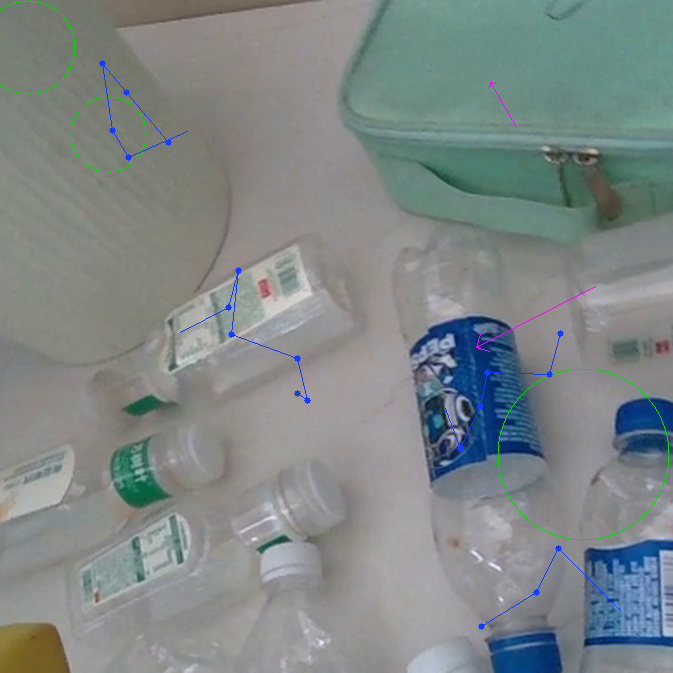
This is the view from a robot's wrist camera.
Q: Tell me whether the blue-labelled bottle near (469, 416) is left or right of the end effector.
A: right
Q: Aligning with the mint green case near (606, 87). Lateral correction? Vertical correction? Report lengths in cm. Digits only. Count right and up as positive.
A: (9.8, 6.7)
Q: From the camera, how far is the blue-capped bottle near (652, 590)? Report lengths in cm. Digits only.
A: 26.4
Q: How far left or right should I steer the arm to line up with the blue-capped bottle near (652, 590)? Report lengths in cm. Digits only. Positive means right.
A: 9.8
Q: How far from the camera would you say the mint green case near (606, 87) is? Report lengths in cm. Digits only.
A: 32.7
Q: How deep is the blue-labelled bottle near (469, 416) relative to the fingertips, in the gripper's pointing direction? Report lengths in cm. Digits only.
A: 21.9
